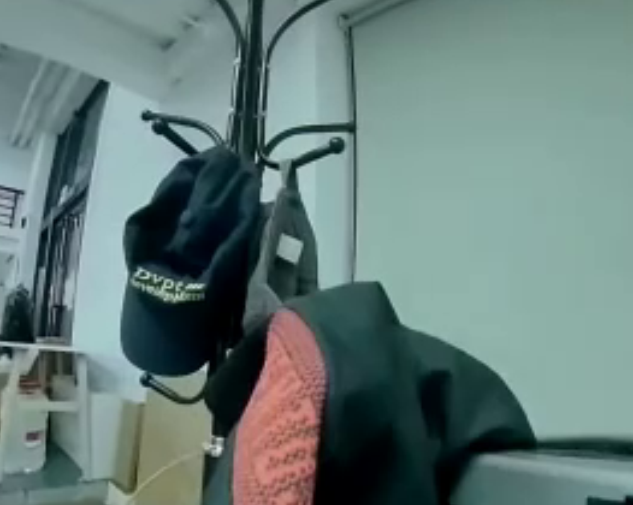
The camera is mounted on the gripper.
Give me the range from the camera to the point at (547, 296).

0.939 m

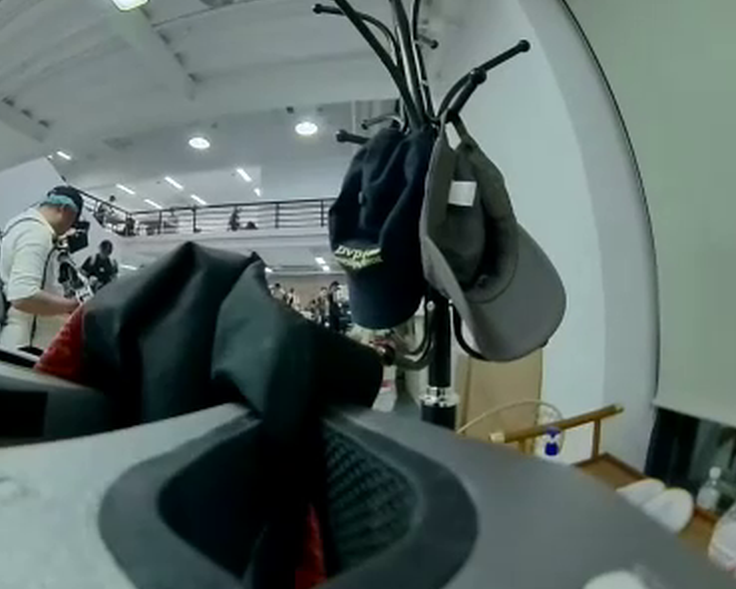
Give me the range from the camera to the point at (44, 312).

0.729 m

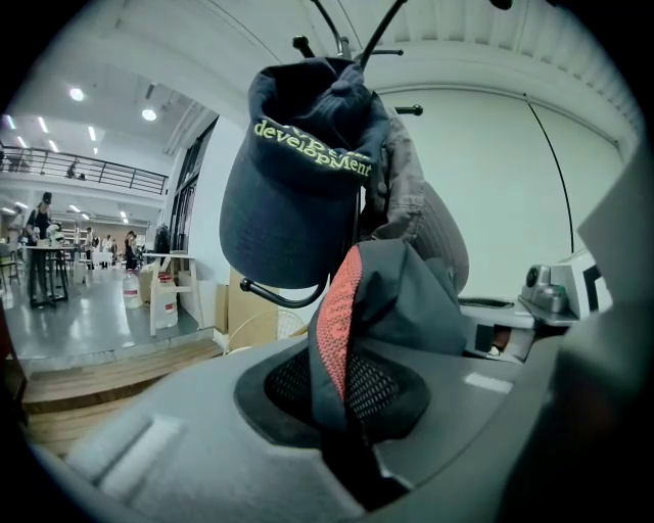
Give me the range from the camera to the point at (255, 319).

1.106 m

